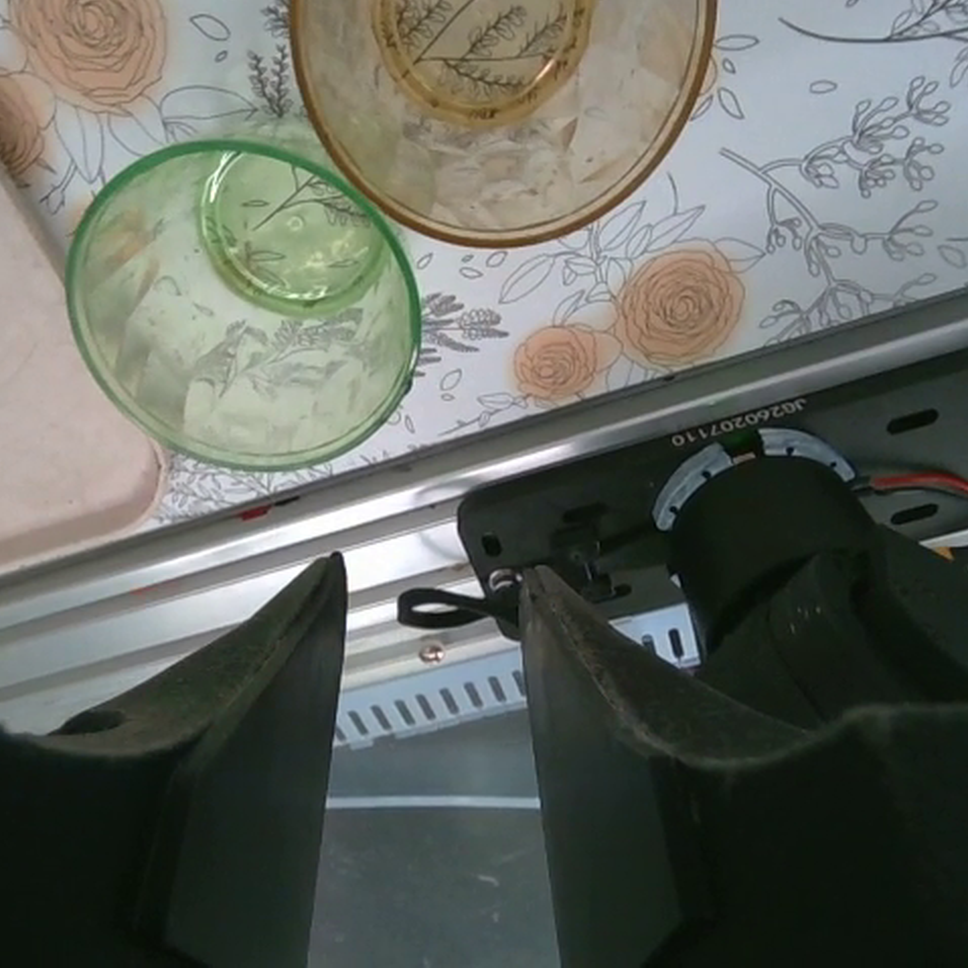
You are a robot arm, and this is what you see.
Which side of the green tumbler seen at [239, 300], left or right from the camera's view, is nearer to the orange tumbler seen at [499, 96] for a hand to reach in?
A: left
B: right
B: right
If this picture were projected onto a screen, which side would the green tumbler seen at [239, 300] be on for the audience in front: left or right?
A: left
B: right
A: left
